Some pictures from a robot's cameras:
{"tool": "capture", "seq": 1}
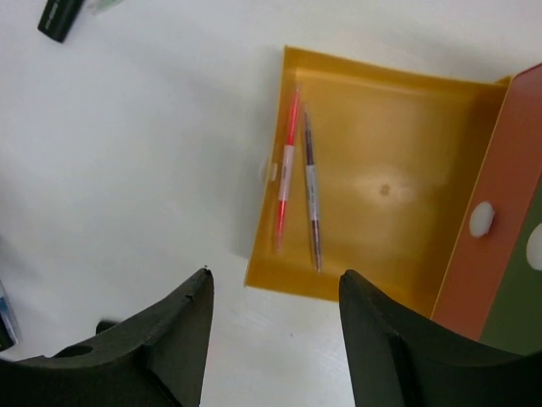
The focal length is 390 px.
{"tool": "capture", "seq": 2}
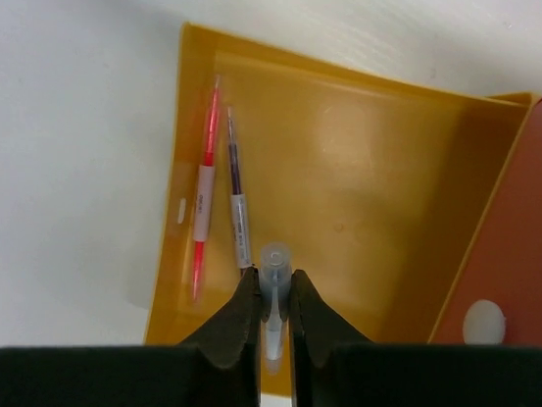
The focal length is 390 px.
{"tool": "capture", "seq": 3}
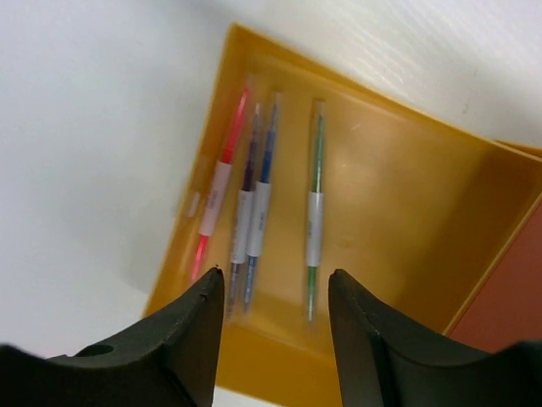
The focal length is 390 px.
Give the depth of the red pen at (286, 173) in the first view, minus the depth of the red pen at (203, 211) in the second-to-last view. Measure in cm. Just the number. 10
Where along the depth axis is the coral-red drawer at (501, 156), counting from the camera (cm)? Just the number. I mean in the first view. 23
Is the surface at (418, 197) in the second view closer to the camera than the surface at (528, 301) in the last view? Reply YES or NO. NO.
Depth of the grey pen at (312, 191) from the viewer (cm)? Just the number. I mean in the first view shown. 34
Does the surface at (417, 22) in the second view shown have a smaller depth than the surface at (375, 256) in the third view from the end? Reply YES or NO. YES.
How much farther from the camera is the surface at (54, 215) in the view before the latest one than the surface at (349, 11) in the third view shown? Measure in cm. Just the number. 4
